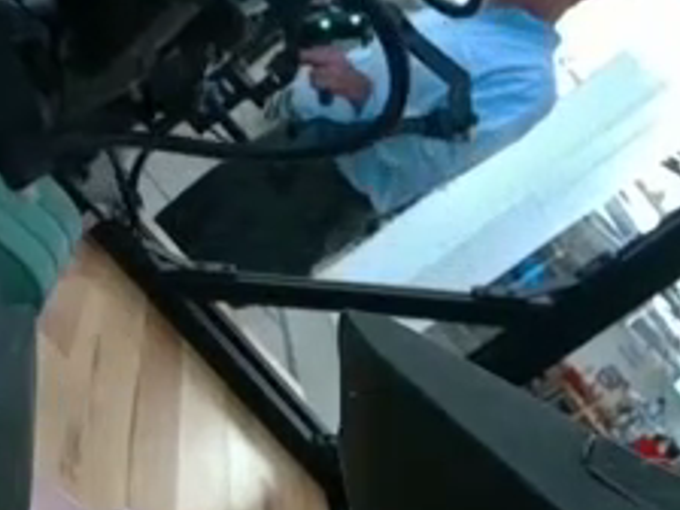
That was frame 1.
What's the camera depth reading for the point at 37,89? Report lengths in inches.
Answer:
12.2 inches
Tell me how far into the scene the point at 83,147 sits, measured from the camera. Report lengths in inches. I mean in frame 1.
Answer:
12.8 inches
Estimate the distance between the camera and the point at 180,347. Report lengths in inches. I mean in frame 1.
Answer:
28.3 inches
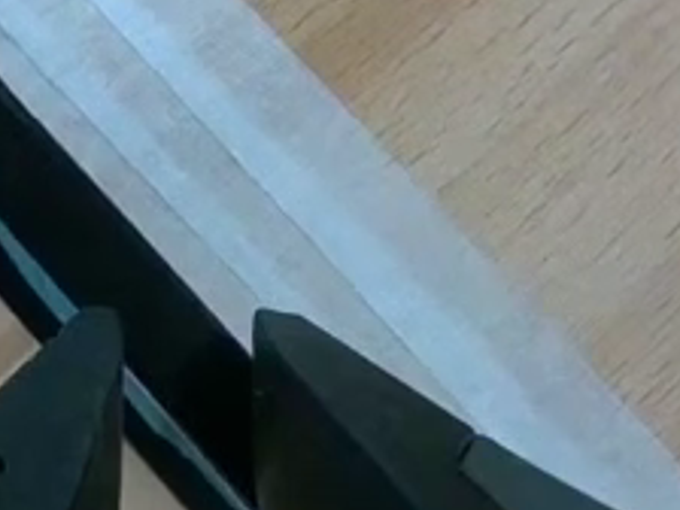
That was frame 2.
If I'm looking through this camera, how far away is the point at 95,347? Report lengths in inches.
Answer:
3.5 inches
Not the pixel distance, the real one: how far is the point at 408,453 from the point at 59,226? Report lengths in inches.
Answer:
2.0 inches
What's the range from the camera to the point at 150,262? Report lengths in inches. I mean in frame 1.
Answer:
28.5 inches
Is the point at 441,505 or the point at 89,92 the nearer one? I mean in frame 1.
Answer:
The point at 441,505
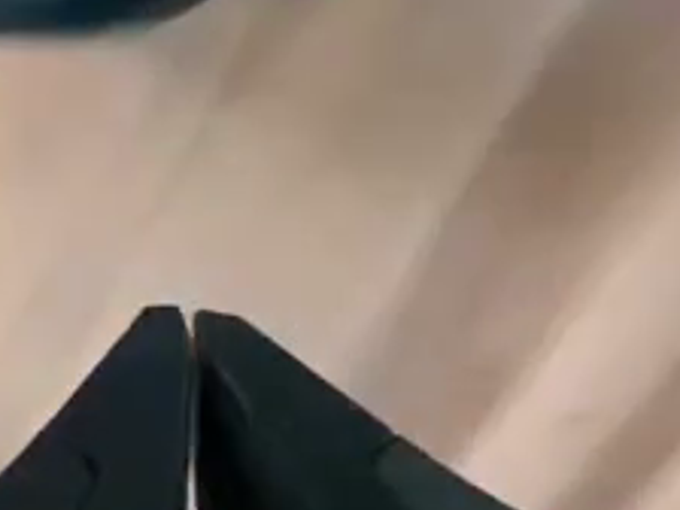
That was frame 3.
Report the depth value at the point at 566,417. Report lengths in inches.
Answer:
11.8 inches
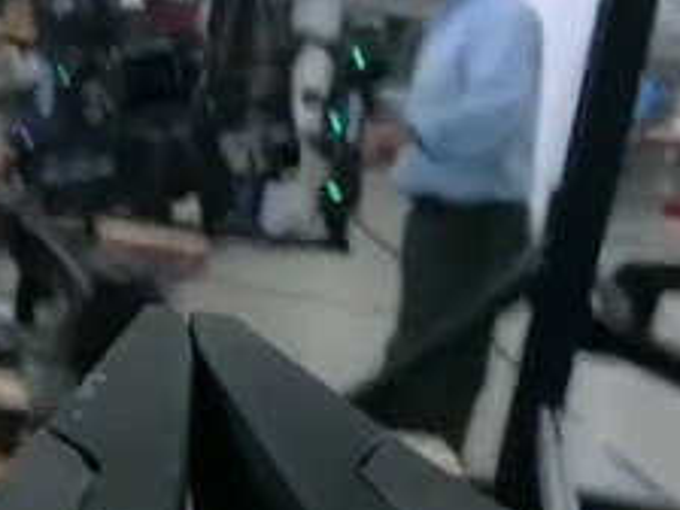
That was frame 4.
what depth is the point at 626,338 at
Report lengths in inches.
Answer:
42.3 inches
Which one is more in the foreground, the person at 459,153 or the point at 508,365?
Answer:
The point at 508,365
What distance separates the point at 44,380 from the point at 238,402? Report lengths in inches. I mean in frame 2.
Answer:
1.2 inches
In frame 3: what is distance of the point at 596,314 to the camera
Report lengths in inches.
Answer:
11.5 inches
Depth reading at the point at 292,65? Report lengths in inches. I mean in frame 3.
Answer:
11.1 inches
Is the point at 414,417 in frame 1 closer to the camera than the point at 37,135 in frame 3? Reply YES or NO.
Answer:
YES
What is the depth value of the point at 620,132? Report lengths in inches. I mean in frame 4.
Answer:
32.8 inches
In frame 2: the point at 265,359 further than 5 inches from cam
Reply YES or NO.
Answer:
NO
